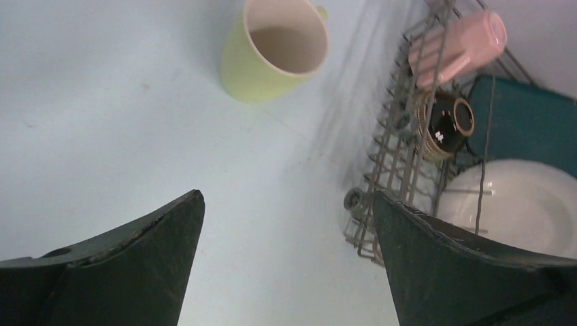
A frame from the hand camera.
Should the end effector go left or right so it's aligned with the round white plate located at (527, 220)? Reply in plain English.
To center on the round white plate located at (527, 220), the arm must translate right.
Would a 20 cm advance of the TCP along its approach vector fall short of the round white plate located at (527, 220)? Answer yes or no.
No
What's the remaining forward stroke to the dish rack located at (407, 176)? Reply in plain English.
The axial distance from the jaws to the dish rack located at (407, 176) is 17.2 cm.
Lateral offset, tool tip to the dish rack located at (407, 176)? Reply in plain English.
Taken left-right from the claw, the dish rack located at (407, 176) is located 17.3 cm to the right.
